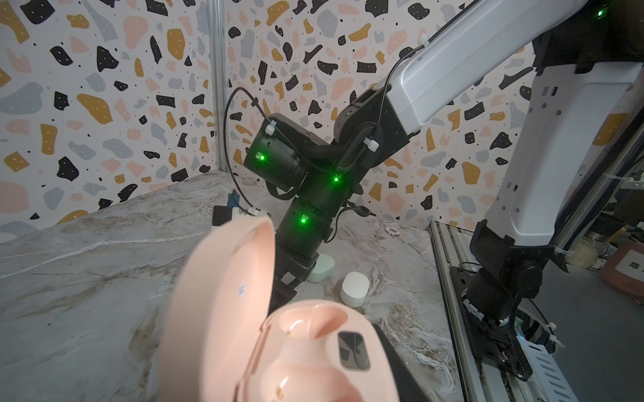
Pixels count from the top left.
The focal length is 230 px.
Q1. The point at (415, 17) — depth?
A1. 0.535 m

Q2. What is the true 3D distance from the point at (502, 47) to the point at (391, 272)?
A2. 0.351 m

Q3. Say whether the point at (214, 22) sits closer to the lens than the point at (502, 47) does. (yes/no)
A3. no

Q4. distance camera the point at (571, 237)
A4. 0.553 m

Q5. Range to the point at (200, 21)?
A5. 0.612 m

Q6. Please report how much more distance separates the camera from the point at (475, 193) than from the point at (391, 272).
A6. 0.179 m

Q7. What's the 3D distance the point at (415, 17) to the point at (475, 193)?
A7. 0.447 m

